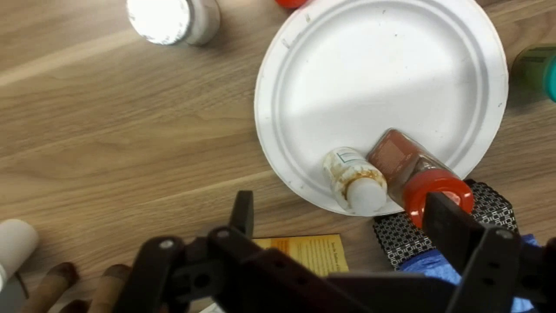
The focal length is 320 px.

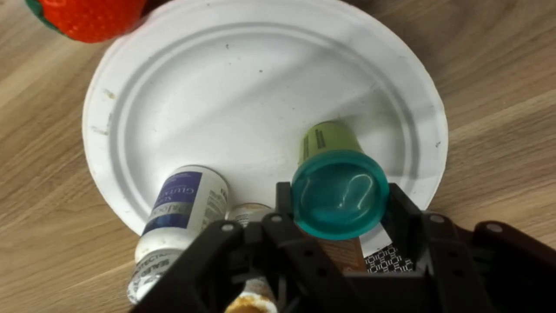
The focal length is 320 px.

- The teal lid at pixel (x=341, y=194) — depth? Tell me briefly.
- 161 millimetres or so.
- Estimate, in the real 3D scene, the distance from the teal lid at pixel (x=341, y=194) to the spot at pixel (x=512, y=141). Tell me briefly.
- About 129 millimetres, straight-line.
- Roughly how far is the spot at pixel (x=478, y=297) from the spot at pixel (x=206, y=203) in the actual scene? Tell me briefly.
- Looks like 150 millimetres.
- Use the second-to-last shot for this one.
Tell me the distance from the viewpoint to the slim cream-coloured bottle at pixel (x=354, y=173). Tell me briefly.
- 239 millimetres or so.
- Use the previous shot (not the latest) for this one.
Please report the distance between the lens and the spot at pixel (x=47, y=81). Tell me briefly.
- 302 millimetres from the camera.
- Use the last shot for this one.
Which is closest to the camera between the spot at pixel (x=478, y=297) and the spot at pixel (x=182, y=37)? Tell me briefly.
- Looks like the spot at pixel (x=478, y=297).
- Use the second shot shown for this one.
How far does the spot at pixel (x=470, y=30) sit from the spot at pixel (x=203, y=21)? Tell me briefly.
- Roughly 135 millimetres in a straight line.
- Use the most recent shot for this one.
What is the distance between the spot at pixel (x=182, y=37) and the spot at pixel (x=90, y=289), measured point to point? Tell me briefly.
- ~289 millimetres
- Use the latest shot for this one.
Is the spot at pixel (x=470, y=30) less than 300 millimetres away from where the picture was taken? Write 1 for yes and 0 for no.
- 1
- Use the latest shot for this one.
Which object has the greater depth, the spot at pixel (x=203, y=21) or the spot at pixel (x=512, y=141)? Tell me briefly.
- Farther: the spot at pixel (x=512, y=141)
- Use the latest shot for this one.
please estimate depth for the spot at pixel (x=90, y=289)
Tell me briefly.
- Around 318 millimetres.
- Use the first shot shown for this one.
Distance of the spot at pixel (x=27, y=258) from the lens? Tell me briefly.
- Estimated at 362 millimetres.
